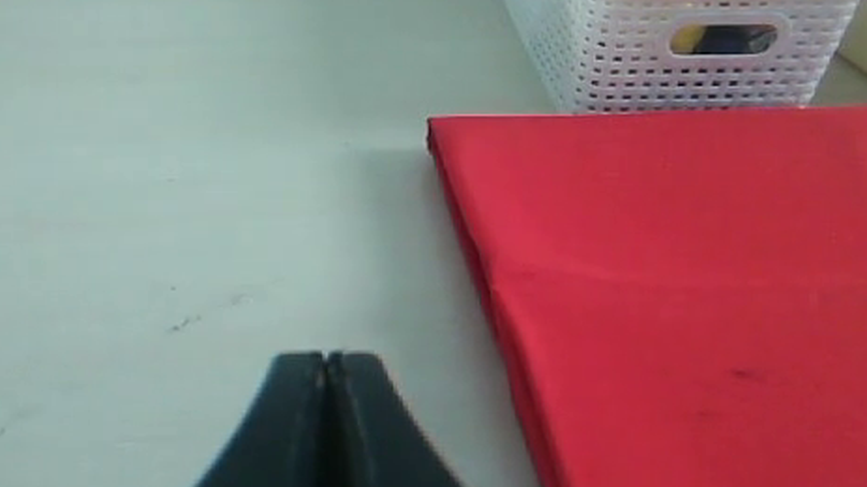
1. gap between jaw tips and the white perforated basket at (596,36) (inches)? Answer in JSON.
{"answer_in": 15.0}
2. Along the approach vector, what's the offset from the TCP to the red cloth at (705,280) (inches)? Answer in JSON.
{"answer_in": 9.4}
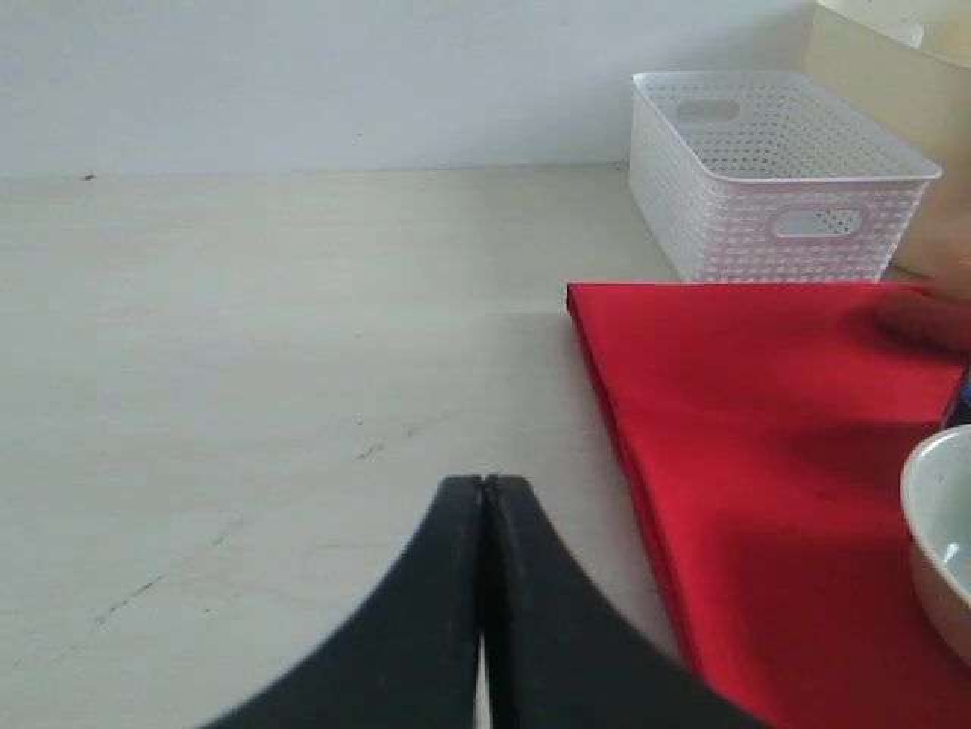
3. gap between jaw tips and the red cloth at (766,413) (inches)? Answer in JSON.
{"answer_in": 12.1}
